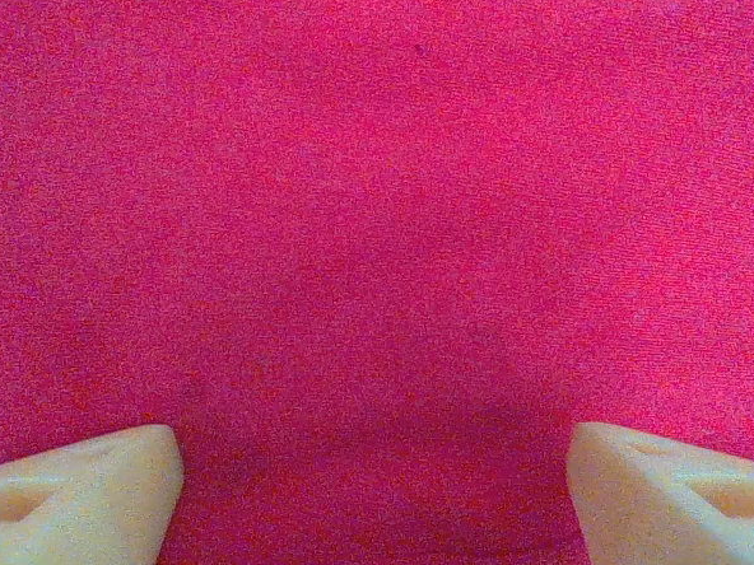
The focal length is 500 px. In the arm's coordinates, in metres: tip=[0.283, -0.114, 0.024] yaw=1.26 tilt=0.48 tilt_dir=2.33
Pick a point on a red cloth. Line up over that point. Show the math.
Red cloth: pixel (367, 222)
Spot straight below the gripper: (363, 437)
Error right in the image ≈ 0.001 m
Error up in the image ≈ 0.042 m
Image right, in the arm's axes = (cos(yaw), sin(yaw)) = (cos(1.26), sin(1.26)) = (0.306, 0.952)
Image up, in the arm's axes = (-sin(yaw), cos(yaw)) = (-0.952, 0.306)
Move = error right × image right + error up × image up = 0.001 × (0.306, 0.952) + 0.042 × (-0.952, 0.306) = (-0.040, 0.014) m
Target = tip + move = (0.283, -0.114) + (-0.040, 0.014) = (0.243, -0.100) m
Length of the move = √((-0.040)² + 0.014²) = 0.042 m
Lined up before the move (within 0.02 m)? 0.042 ≥ 0.02, so no
